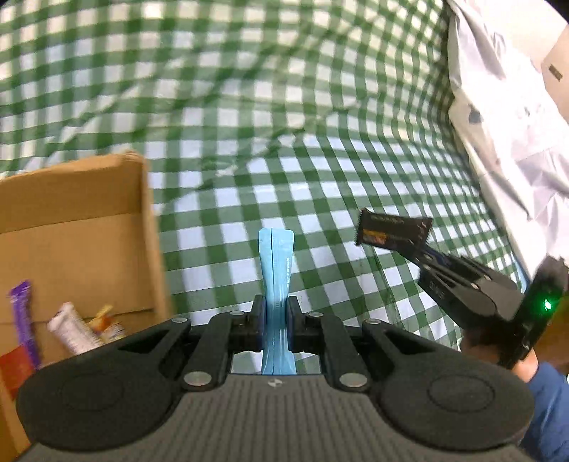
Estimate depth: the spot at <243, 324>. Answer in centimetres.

10.0 centimetres.

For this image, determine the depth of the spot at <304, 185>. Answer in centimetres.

44.1 centimetres.

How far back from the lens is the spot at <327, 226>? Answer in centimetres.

41.8 centimetres.

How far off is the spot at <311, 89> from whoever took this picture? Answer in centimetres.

45.3 centimetres.

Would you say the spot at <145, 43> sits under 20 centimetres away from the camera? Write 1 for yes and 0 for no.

0

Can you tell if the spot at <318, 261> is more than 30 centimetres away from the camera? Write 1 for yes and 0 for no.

1

